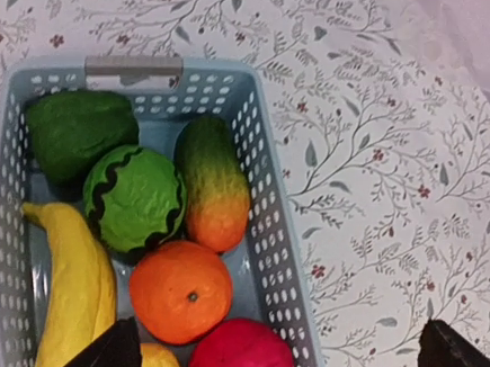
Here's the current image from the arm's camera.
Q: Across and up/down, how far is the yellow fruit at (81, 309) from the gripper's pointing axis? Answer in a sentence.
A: The sideways and vertical offset from the gripper's axis to the yellow fruit at (81, 309) is 12.4 cm left and 9.1 cm down.
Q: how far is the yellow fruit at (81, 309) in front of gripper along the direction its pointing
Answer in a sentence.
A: The remaining forward travel before the fingers are even with the yellow fruit at (81, 309) is 7.8 cm.
